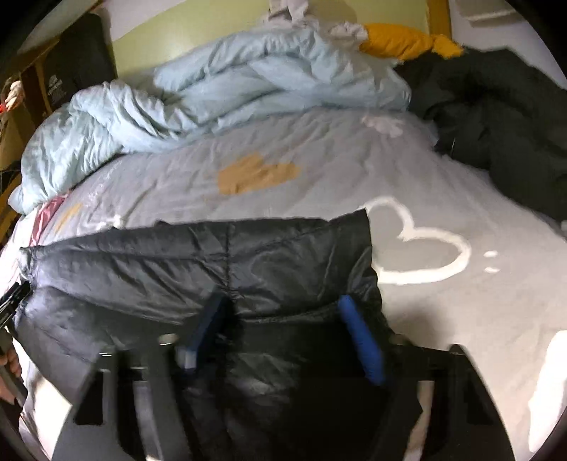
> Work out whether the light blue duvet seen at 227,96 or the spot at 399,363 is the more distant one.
The light blue duvet seen at 227,96.
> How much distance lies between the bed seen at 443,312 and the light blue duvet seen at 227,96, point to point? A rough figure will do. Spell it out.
Fifty-nine centimetres.
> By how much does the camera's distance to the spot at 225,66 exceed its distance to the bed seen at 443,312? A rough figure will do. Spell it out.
Twenty-seven centimetres.
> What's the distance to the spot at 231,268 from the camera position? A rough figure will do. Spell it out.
Sixteen centimetres.
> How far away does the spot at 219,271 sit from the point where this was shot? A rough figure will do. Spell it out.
Sixteen centimetres.
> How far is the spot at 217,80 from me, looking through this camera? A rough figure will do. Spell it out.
Forty-three centimetres.
